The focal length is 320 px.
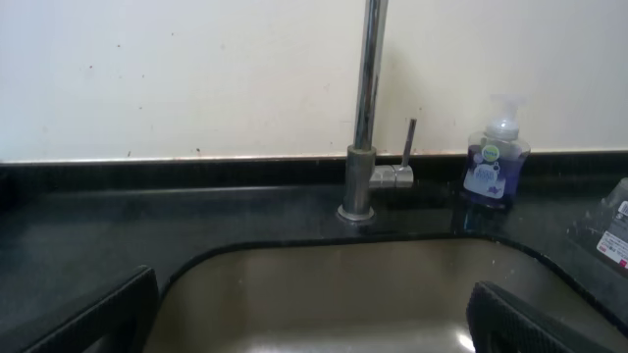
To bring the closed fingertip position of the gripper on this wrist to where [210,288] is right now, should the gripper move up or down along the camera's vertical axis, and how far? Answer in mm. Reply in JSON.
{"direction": "down", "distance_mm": 91}

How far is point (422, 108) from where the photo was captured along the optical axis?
1.621ft

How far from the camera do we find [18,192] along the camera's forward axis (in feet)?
1.483

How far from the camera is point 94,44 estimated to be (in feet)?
1.310

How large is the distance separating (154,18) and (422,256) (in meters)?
0.450

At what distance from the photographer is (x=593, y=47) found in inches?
19.15

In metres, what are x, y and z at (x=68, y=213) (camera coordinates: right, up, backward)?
(-0.326, -0.045, -0.425)

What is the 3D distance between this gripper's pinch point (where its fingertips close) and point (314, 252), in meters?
0.294

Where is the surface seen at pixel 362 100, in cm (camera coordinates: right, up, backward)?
(5.9, 9.4, -38.0)

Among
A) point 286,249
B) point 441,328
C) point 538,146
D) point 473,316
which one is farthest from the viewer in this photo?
point 538,146

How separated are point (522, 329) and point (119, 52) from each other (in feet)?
1.594

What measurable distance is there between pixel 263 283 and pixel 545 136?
20.49 inches

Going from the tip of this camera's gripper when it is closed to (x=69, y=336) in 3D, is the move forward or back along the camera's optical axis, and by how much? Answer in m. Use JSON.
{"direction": "back", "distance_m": 0.035}

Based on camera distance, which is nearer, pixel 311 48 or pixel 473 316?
pixel 473 316

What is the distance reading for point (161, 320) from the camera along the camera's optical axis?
0.956 ft

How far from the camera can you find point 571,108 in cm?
52.6

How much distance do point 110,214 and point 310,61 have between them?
1.112 ft

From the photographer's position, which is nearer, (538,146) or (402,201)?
(402,201)

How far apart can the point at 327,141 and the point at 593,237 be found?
368 millimetres

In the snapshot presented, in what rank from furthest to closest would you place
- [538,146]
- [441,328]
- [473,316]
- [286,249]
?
[538,146]
[441,328]
[286,249]
[473,316]

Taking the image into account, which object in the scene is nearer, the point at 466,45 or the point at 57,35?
the point at 57,35

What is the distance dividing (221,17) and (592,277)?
1.725 ft

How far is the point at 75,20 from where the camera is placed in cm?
38.6

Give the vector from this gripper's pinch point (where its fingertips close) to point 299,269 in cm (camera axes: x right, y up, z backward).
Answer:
(-1.6, -7.9, -29.2)

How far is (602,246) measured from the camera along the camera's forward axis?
388 millimetres

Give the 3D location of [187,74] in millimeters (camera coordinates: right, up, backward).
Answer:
(-166, 141, -427)

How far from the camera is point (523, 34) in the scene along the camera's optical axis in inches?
18.30
